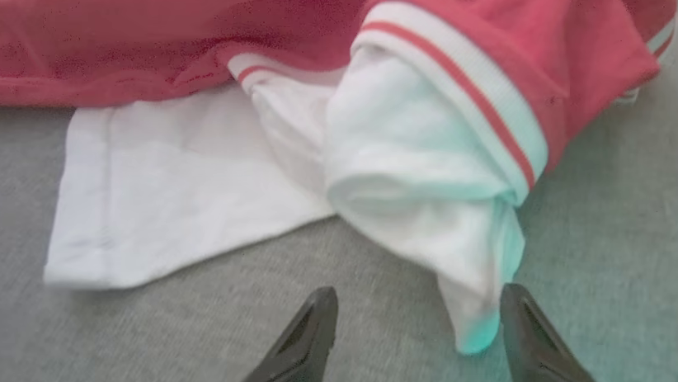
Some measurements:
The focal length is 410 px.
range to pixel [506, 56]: 11.1 cm
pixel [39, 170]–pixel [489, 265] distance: 18.8 cm
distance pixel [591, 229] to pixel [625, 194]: 2.1 cm
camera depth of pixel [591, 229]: 12.4 cm
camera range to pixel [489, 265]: 10.1 cm
